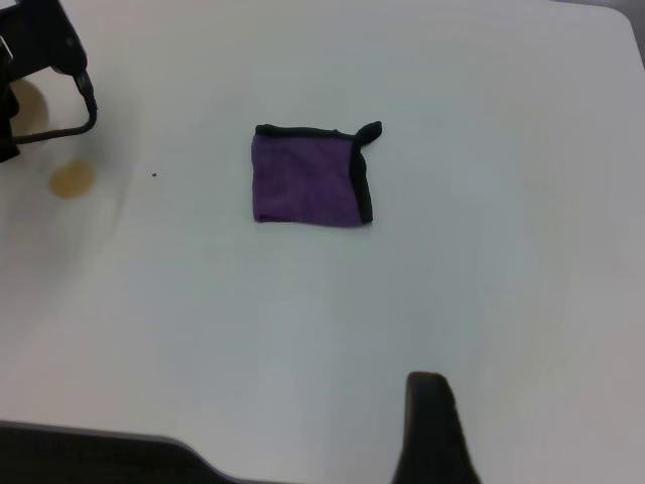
Question: Give me the range from the camera to the spot at (375, 131). (in centimetres)
Answer: 63.2

Question: What's the z-distance of the rag from the camera (centimetres)? It may not be in the frame, in which case answer unknown.
Answer: 58.7

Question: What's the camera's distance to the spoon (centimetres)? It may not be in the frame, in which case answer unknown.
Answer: unknown

